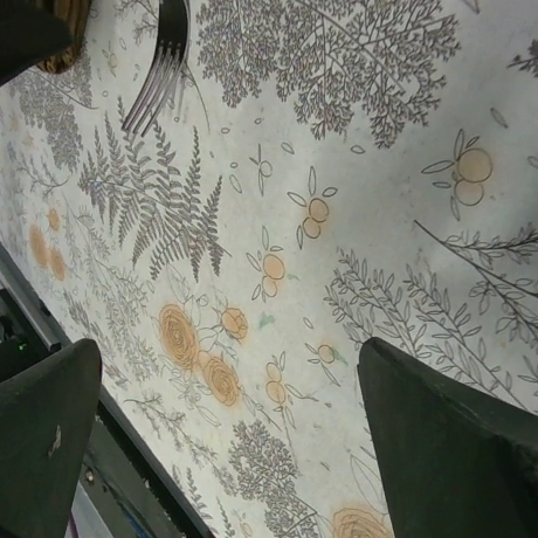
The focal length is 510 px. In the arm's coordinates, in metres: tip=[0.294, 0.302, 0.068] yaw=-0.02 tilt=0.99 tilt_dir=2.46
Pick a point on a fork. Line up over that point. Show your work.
Fork: at (142, 117)
Where the gripper would land: (360, 299)
Gap right in the picture ~ -0.145 m
Gap up in the picture ~ 0.063 m
Picture right, in the arm's axes = (cos(yaw), sin(yaw)) = (cos(-0.02), sin(-0.02)) = (1.000, -0.020)
Picture up, in the arm's axes = (-sin(yaw), cos(yaw)) = (0.020, 1.000)
Move = gap right * picture right + gap up * picture up = -0.145 * (1.000, -0.020) + 0.063 * (0.020, 1.000) = (-0.144, 0.066) m
Goal = tip + move = (0.294, 0.302) + (-0.144, 0.066) = (0.150, 0.368) m
Distance to move = sqrt((-0.144)**2 + 0.066**2) = 0.158 m
Lined up to begin with (within 0.02 m)? 0.158 >= 0.02, so no
